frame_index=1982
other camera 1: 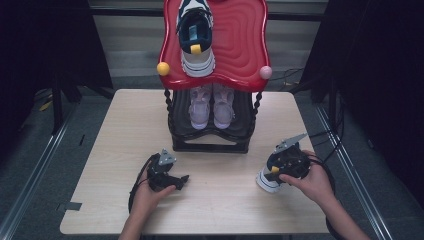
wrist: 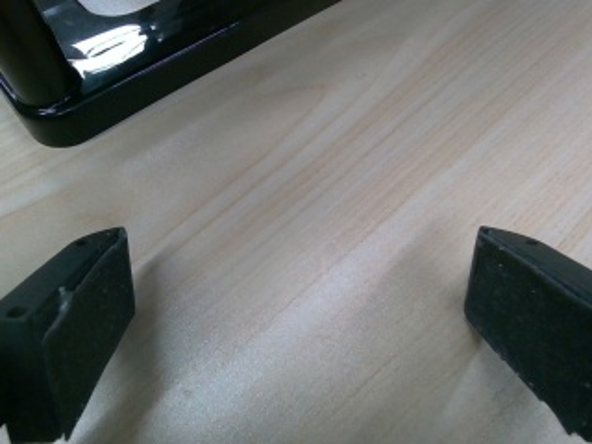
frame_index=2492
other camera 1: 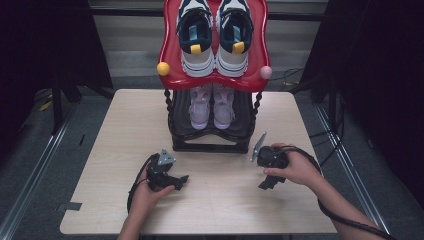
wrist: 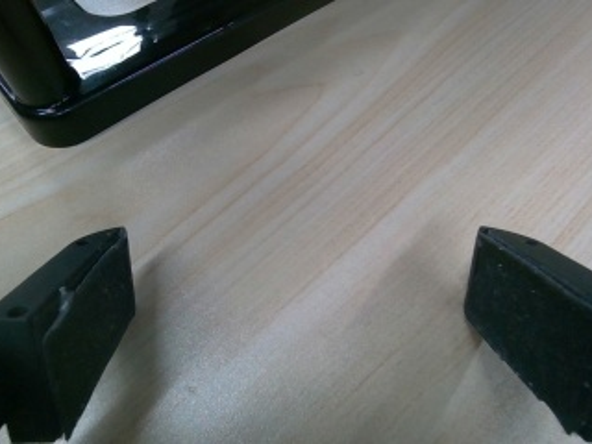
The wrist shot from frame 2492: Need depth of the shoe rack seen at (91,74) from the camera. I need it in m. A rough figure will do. 0.12 m
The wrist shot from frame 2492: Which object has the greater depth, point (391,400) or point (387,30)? point (387,30)
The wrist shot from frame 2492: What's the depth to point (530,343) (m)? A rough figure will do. 0.08 m
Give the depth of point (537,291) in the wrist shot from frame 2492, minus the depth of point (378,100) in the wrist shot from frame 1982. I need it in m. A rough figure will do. -0.06 m
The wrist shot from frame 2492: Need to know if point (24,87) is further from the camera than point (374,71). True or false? false
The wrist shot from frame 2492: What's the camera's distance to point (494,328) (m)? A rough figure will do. 0.08 m
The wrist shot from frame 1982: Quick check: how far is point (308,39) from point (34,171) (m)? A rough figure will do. 0.10 m
